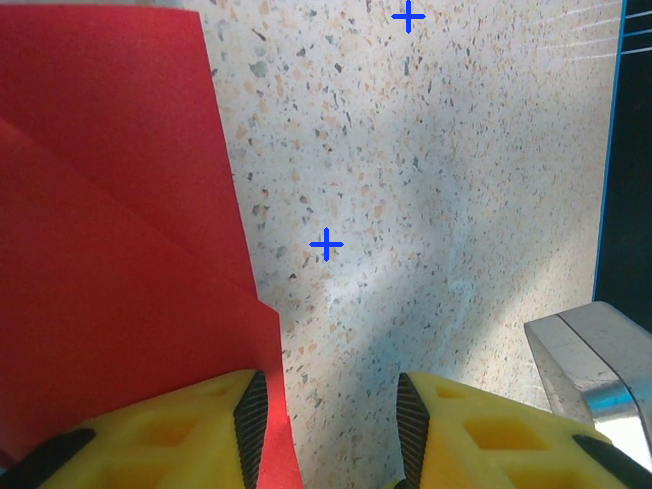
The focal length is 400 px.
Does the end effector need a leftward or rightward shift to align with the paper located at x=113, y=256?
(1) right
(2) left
(2) left
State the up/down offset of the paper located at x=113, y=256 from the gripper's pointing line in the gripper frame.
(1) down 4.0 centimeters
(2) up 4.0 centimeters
(2) up 4.0 centimeters
